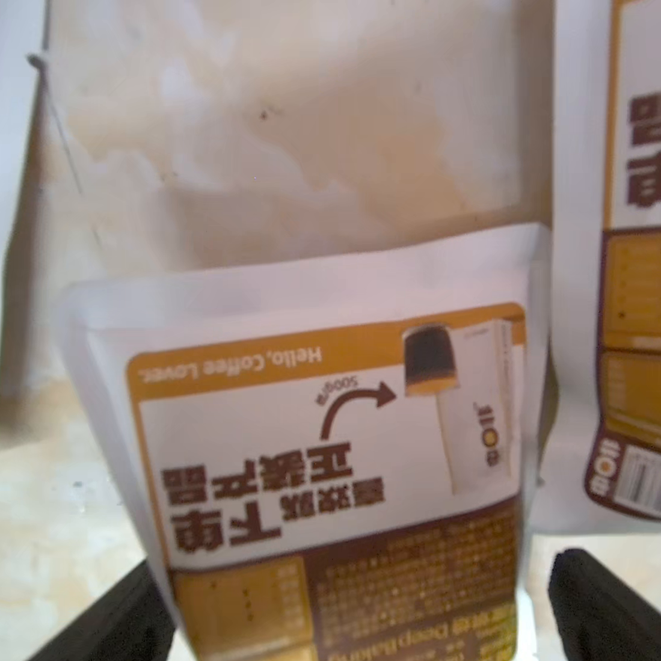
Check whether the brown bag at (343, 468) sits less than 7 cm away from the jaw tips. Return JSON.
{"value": true}
